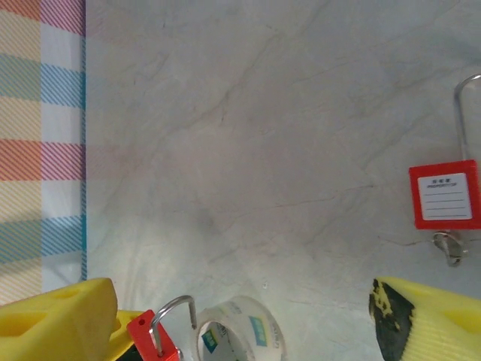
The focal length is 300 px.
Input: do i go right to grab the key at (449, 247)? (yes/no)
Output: yes
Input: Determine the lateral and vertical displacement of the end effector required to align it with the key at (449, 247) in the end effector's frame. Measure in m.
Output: 0.153 right, then 0.064 down
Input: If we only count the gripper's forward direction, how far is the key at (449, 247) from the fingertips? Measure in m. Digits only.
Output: 0.103
